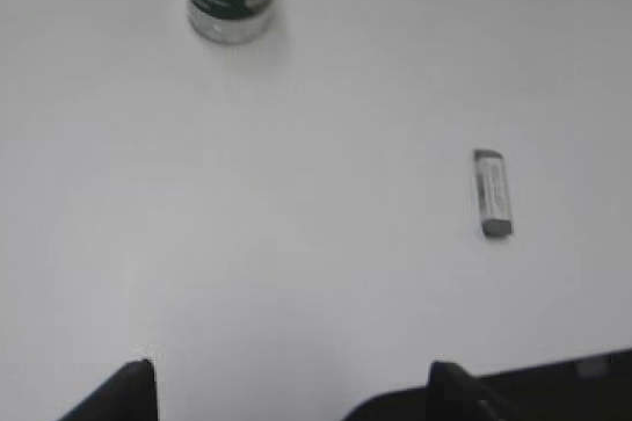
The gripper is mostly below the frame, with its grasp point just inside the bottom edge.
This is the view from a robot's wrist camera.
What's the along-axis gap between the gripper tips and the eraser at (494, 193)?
approximately 25 cm

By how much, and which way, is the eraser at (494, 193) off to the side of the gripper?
right by 13 cm

